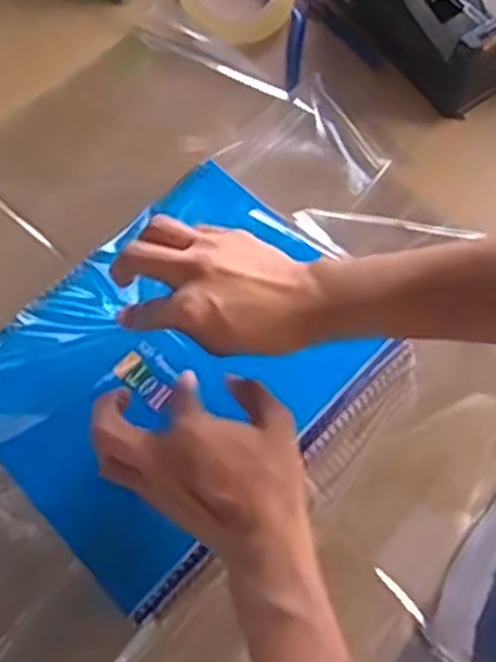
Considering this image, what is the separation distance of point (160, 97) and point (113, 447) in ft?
1.291

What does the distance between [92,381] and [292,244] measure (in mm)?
170

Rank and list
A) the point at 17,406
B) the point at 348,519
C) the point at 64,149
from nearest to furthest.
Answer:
the point at 17,406 → the point at 348,519 → the point at 64,149

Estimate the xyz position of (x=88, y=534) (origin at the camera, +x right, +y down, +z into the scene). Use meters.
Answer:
(-0.100, 0.125, 0.579)

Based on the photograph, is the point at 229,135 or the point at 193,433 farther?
the point at 229,135

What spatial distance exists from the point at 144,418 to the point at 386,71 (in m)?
0.390

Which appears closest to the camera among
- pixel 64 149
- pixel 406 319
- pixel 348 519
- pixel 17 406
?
pixel 406 319

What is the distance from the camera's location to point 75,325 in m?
0.605

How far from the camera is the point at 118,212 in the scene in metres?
0.785

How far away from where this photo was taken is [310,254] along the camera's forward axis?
61.6cm

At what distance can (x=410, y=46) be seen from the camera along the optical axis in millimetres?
719

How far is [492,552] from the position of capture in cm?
67.0

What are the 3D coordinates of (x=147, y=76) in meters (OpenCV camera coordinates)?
(-0.098, -0.244, 0.787)

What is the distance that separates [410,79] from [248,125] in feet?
0.519

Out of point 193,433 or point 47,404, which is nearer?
point 193,433

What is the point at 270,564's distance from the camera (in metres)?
0.470

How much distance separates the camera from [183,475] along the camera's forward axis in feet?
1.649

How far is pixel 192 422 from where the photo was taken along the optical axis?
503 mm

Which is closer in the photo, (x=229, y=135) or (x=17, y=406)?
(x=17, y=406)

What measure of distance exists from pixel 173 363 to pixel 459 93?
34.9cm

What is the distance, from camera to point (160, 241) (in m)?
0.508

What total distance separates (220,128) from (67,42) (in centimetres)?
17.9

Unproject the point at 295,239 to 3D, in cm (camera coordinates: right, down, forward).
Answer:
(3.6, -6.9, 62.4)
